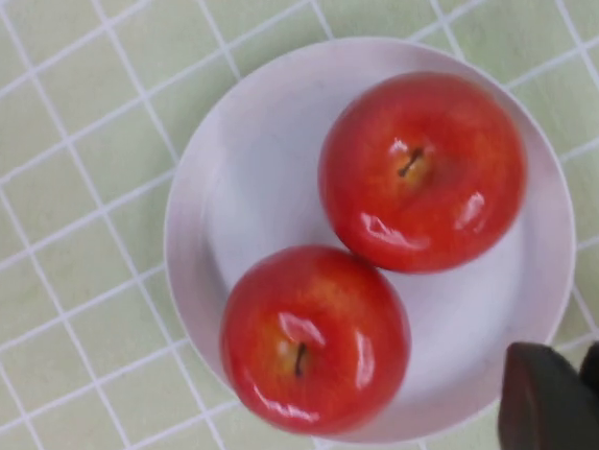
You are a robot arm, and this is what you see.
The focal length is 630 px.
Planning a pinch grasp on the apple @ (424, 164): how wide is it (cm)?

7.8 centimeters

